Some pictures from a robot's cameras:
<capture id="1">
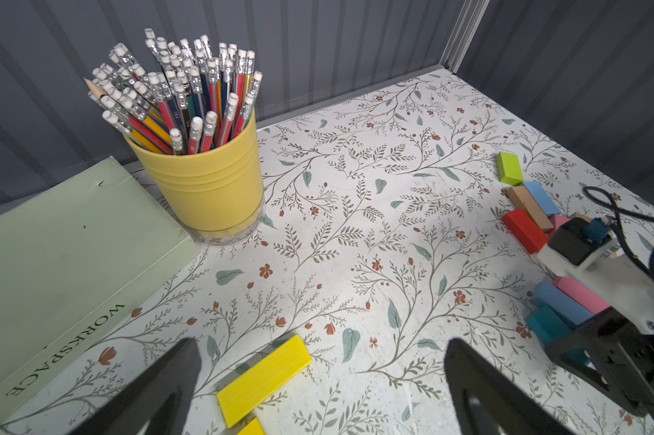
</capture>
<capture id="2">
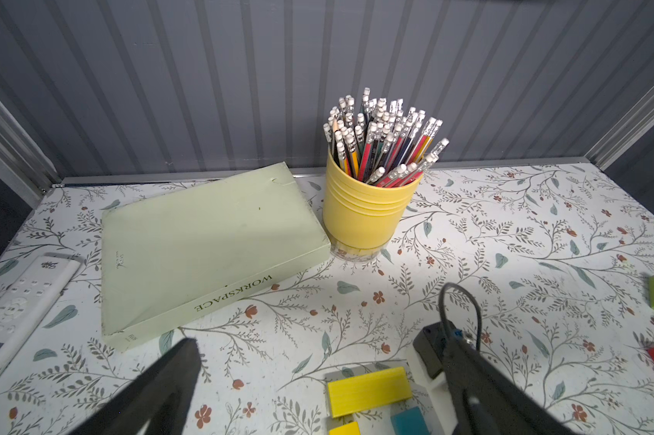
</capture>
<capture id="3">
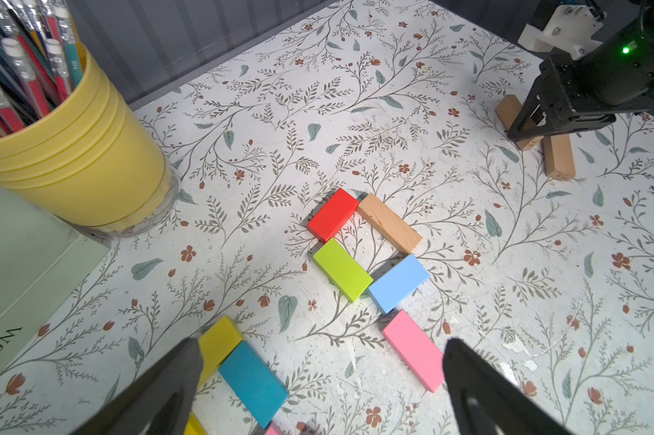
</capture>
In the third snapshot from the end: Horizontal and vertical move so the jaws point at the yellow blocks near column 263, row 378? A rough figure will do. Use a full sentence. The in-plane displacement between the gripper axis and the yellow blocks near column 263, row 378 amounts to 5 cm to the left and 16 cm down.
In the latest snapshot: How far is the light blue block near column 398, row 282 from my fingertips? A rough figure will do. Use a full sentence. The gap from the gripper tips to the light blue block near column 398, row 282 is around 19 cm.
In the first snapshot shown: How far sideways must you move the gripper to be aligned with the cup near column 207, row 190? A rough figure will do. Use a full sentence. Seen from the wrist camera, the cup near column 207, row 190 is offset from the fingertips by 11 cm to the left.
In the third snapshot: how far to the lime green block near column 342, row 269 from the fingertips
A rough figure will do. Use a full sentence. The lime green block near column 342, row 269 is located 17 cm from the end effector's fingertips.
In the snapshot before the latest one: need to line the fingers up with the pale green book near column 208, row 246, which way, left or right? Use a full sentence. To line up with the pale green book near column 208, row 246, the gripper must shift left.
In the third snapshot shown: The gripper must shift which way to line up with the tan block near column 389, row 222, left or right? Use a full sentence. Horizontally, the tan block near column 389, row 222 is offset from the gripper to the right.
